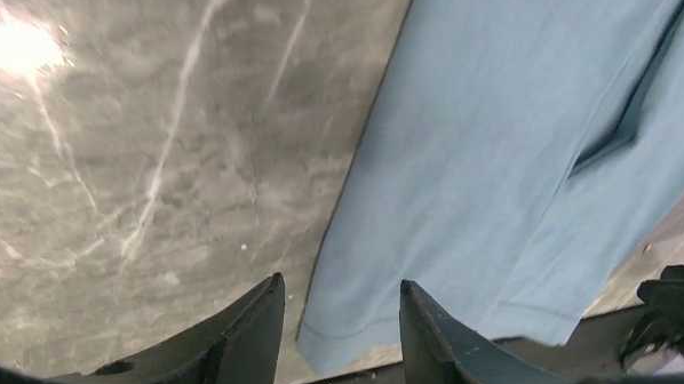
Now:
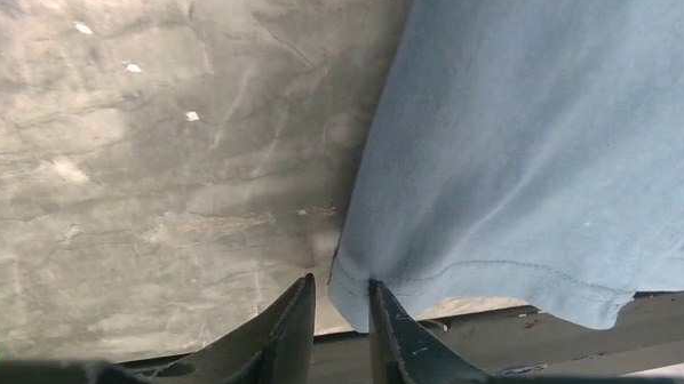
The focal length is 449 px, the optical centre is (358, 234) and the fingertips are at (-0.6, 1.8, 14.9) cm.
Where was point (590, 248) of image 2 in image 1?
[449, 306]
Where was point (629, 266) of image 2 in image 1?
[471, 318]
